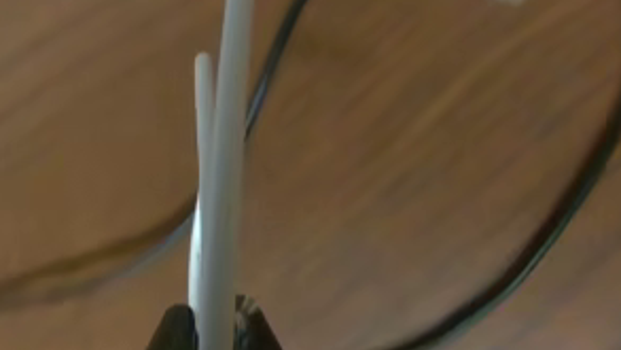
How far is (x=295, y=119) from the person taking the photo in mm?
285

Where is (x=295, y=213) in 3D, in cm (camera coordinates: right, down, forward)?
(-0.7, 1.5, 28.8)

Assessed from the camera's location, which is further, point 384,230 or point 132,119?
point 132,119

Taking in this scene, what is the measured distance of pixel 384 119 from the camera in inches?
10.78

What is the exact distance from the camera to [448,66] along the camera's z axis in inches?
10.42

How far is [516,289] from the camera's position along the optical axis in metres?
0.264

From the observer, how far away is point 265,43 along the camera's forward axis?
0.286 m

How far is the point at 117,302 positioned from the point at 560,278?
7.37 inches

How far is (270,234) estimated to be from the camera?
0.293 m

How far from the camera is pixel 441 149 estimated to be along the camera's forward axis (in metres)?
0.268

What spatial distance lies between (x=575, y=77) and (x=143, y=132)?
6.94 inches

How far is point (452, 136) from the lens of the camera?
0.874ft

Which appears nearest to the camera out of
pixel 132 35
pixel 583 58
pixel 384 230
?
pixel 583 58

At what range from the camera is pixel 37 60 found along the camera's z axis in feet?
1.065

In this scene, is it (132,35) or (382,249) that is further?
(132,35)

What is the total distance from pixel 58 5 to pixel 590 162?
0.239 metres

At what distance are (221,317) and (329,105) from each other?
19.8 centimetres

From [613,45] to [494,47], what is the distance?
0.037 metres

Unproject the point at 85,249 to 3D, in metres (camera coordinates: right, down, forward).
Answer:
(-0.108, 0.036, 0.323)

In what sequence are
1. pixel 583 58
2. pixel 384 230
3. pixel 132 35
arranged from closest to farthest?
pixel 583 58, pixel 384 230, pixel 132 35

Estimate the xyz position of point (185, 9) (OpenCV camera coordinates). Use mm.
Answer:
(-55, -73, 296)

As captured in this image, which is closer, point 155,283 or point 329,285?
point 329,285

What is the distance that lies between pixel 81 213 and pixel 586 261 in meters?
0.213
